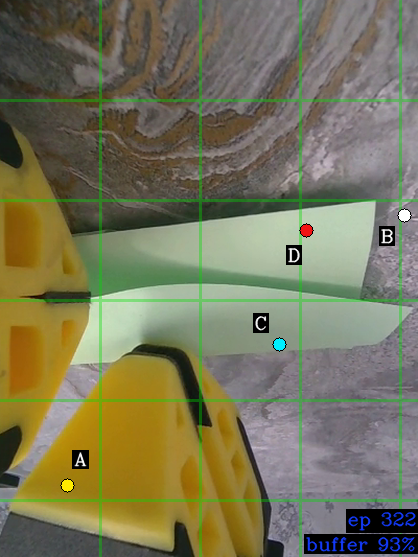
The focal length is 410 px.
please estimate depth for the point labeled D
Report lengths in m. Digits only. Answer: 0.089
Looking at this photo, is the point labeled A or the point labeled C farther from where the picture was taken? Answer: point labeled C
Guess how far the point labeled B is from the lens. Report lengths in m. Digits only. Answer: 0.087
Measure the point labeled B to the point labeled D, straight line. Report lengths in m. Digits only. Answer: 0.021
